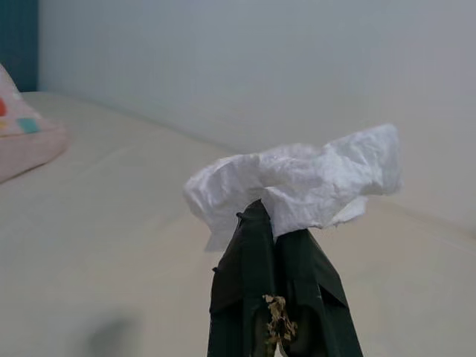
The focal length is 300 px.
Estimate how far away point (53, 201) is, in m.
0.444
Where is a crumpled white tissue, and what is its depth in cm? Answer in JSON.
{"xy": [297, 183], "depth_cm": 8.8}
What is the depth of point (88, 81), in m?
0.855
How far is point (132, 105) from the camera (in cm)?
85.4
